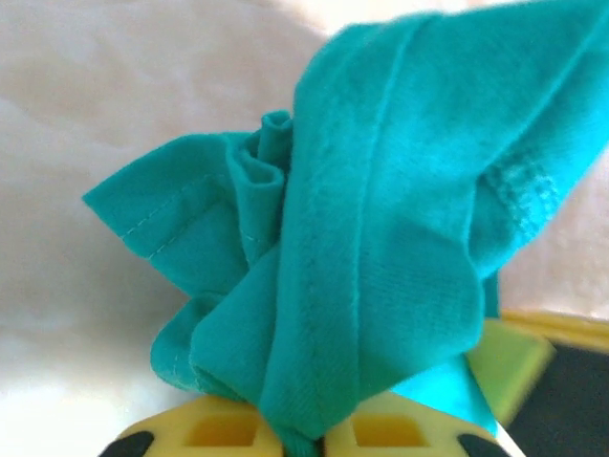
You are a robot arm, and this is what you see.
Camera distance of point <448, 303>? [m] No need to be exact. Answer in JSON.

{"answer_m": 0.07}

Which one is closer to the lens, point <410, 372> or point <130, 56>, in this image? Answer in JSON.

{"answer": "point <410, 372>"}

Would you say point <580, 35> or point <240, 39> is farther from the camera? Answer in JSON.

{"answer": "point <240, 39>"}

In this picture, how far from the camera is point <18, 413>? [m] No need to be exact. Answer in JSON.

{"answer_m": 0.10}

Depth of point <395, 281> from the viewer? [m] No need to be exact. Answer in JSON.

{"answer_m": 0.07}

How far is point <448, 303> to point <395, 281>? [m] No need to be exact. Answer in JSON.

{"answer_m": 0.01}

Work out how far point <580, 35> is from point <130, 56>. [m] No need to be exact. Answer in JSON.

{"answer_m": 0.11}

Calculate the distance from point <18, 413> to point <240, 39>. [m] No need to be exact. Answer in JSON.

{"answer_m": 0.13}

